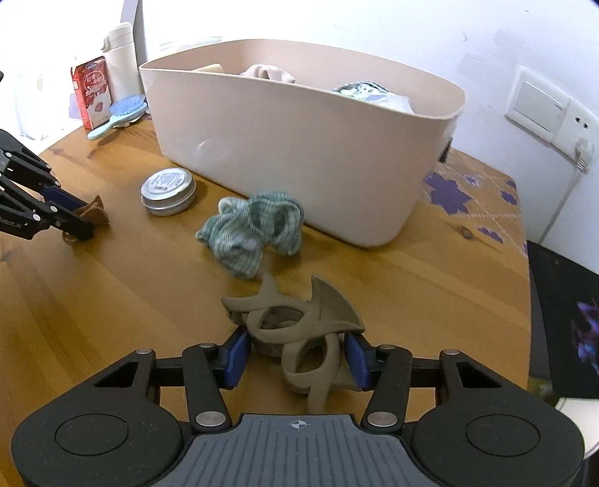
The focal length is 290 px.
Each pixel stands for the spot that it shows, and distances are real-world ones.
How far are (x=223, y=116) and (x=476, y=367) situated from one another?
0.672ft

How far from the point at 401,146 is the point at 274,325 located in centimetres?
11.4

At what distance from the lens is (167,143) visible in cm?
26.5

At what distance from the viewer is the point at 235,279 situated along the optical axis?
19.6cm

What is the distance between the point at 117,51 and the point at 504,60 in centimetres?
59.0

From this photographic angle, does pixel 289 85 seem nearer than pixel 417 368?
No

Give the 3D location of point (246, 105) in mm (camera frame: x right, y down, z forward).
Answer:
(-33, -89, 171)

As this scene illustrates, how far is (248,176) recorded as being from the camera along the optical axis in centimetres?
22.3

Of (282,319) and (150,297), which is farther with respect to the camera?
(150,297)

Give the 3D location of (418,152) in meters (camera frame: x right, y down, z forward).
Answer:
(0.067, -0.052, 0.149)

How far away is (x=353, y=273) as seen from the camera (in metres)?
0.206

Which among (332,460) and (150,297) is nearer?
(332,460)

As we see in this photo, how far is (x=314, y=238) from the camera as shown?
8.91 inches

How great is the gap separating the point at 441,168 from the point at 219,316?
0.316 meters

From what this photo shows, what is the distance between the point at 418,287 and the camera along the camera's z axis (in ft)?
0.659

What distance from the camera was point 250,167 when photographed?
0.702ft

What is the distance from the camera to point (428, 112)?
27.1cm
